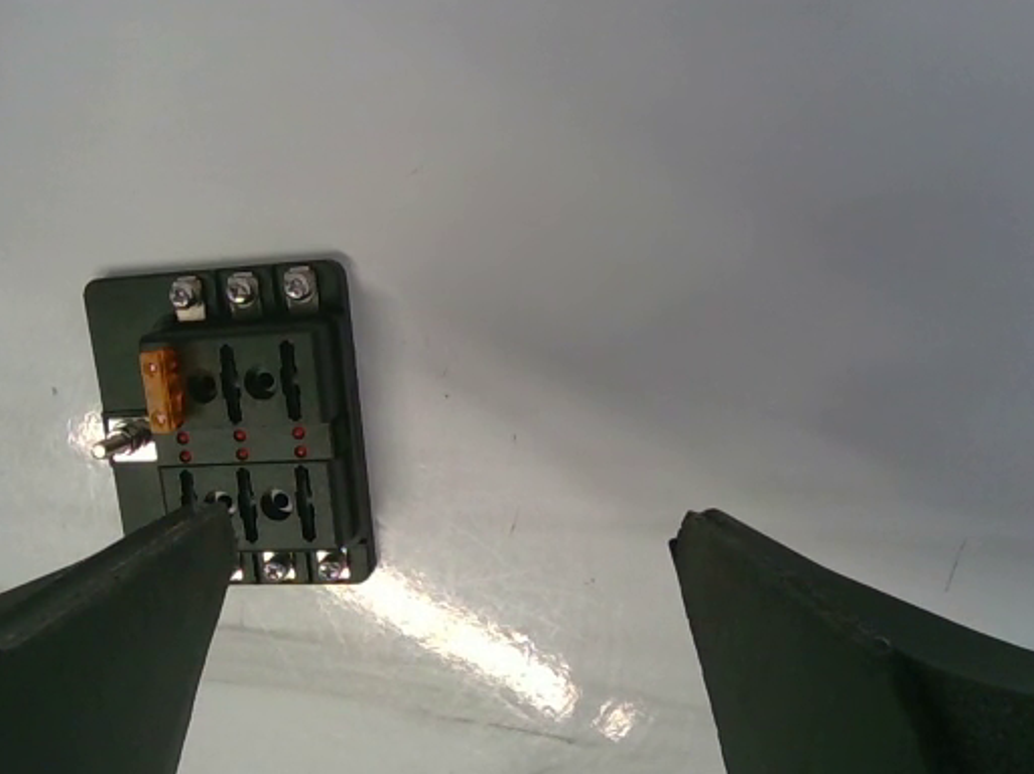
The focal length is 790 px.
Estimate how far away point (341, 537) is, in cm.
19.8
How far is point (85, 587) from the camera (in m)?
0.098
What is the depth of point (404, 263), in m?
0.198
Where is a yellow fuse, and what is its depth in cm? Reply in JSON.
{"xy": [162, 371], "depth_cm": 18.4}
